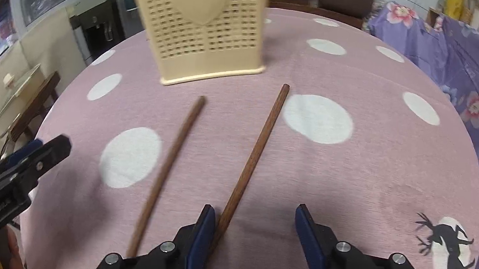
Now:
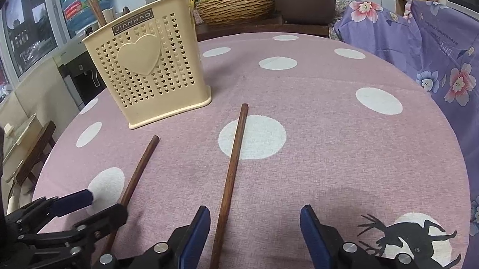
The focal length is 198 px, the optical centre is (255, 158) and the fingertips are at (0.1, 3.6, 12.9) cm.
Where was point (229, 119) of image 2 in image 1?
[292, 93]
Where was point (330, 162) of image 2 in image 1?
[392, 159]
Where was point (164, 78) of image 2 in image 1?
[221, 33]
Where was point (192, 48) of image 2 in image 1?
[261, 8]
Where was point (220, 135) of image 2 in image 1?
[286, 109]
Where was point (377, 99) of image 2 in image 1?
[420, 106]
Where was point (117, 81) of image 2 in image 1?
[162, 25]
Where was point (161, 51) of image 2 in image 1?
[228, 3]
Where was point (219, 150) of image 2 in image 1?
[288, 126]
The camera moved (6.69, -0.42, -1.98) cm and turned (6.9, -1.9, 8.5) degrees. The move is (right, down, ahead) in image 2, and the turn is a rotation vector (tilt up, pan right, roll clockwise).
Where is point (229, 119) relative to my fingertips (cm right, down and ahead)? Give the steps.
In image 1: (292, 93)
Lens distortion: small
Without the rotation = (292, 93) rotated by (-6.9, 1.9, -8.5) degrees = (289, 113)
Parallax in x = 289 - 229 = 60 px
Pixels from centre = 289 - 255 = 34 px
Depth = (focal length * move right - pixels from centre * move ahead) / parallax = (198 * 6.69 - 34 * (-1.98)) / 60 = (1324.62 - (-67.32)) / 60 = 1391.94 / 60 = 23.2 cm
Right of the camera = (x - centre x) * depth / focal length = (229 - 255) * 23.2 / 198 = -3.0 cm
Down from the camera = (y - centre y) * depth / focal length = (119 - 158) * 23.2 / 198 = -4.6 cm
Offset = (right, down, depth) - fingertips = (-3.0, -4.6, 23.2) - (0.1, 3.6, 12.9) = (-3.1, -8.2, 10.3) cm
Between the fingers? no
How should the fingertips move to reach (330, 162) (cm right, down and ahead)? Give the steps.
In image 1: (392, 159)
Lens distortion: too large to triangulate
Depth ~ 16.7 cm
Right of the camera ~ 6.7 cm
Down from the camera ~ 0.4 cm
Offset = (right, down, depth) - fingertips = (6.7, 0.4, 16.7) - (0.1, 3.6, 12.9) = (6.6, -3.2, 3.8) cm
Between the fingers? no
